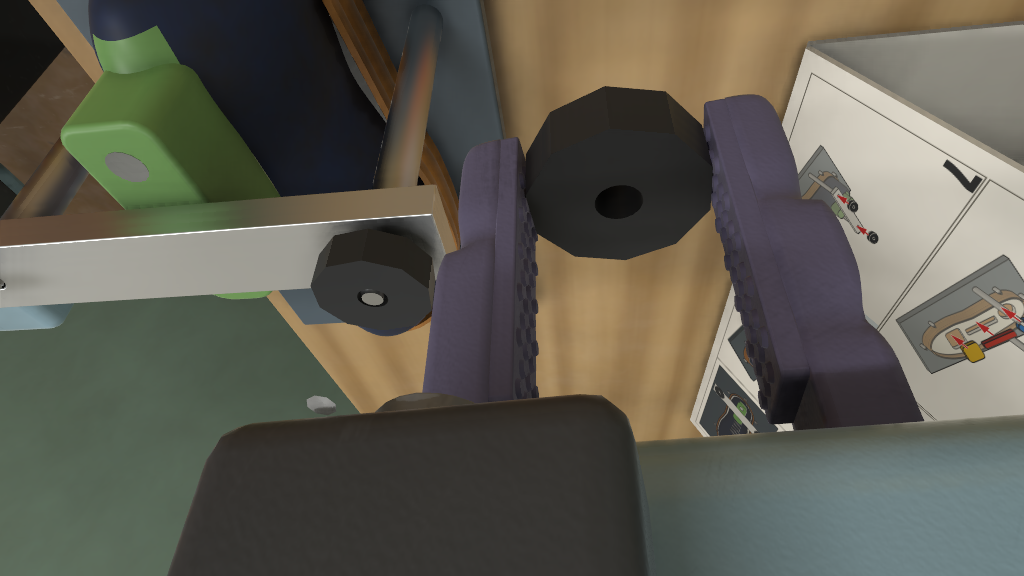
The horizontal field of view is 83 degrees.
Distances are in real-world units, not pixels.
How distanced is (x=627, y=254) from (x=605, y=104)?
0.108 ft

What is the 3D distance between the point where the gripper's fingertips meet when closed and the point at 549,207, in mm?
14

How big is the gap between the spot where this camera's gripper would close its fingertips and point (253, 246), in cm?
9.8

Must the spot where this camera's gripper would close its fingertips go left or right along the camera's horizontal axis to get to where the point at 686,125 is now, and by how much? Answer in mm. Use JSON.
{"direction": "right", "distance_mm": 26}

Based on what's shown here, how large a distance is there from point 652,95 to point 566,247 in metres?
0.03

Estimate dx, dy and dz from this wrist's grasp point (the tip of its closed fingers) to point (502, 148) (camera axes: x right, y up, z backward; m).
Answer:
(-0.006, 0.002, 0.007)

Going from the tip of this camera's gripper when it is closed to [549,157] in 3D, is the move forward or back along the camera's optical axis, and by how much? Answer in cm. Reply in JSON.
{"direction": "back", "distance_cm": 1.9}

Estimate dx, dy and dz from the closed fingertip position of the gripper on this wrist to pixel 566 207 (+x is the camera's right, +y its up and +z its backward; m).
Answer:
(0.006, -0.010, 0.010)

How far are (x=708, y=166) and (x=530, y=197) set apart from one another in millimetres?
31

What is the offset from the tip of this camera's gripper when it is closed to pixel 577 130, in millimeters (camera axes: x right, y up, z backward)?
(7, 2, 20)

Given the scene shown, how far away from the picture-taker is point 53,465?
1.32m

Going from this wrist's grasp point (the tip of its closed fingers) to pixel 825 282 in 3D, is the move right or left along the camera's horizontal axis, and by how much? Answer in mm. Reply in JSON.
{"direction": "right", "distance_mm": 37}

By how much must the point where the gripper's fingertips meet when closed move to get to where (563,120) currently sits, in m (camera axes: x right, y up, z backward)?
(0.005, 0.004, 0.017)

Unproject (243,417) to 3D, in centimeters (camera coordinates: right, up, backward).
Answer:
(-61.5, -29.7, -133.0)

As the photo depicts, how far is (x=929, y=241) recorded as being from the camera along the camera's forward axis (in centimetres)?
25.6

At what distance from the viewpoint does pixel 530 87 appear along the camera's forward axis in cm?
29.3

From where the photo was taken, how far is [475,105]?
0.937ft

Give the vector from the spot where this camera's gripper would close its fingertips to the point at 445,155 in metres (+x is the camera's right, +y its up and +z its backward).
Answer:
(-0.039, 0.047, -0.195)

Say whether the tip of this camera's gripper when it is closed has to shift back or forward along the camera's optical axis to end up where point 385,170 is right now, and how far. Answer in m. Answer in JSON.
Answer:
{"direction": "forward", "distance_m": 0.069}

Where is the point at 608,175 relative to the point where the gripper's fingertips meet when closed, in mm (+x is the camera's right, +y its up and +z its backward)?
(13, -5, 16)
